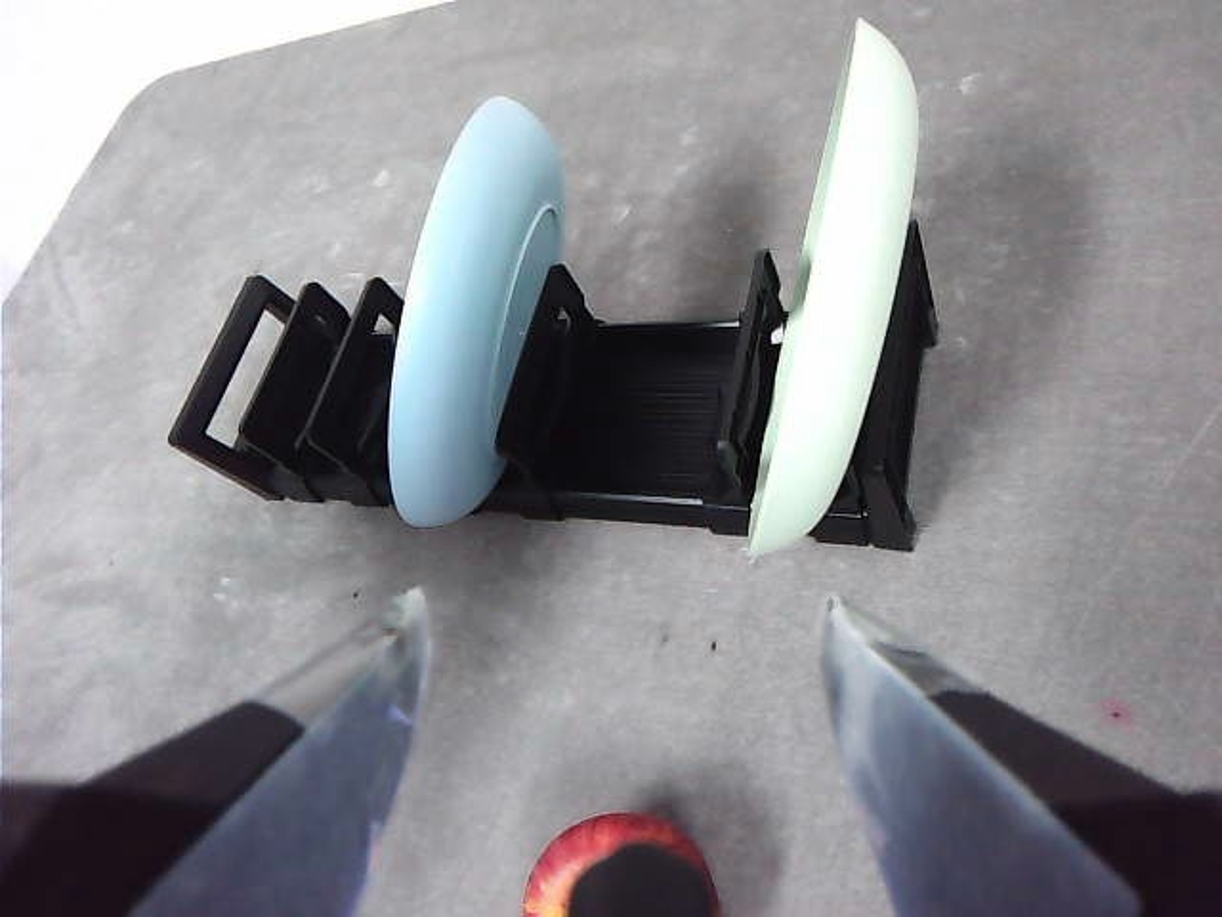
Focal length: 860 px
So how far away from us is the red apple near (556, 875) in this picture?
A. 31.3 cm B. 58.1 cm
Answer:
A. 31.3 cm
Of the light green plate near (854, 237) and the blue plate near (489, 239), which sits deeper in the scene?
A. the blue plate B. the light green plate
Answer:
A. the blue plate
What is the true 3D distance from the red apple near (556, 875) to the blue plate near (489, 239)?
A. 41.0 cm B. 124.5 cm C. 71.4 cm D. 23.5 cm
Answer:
D. 23.5 cm
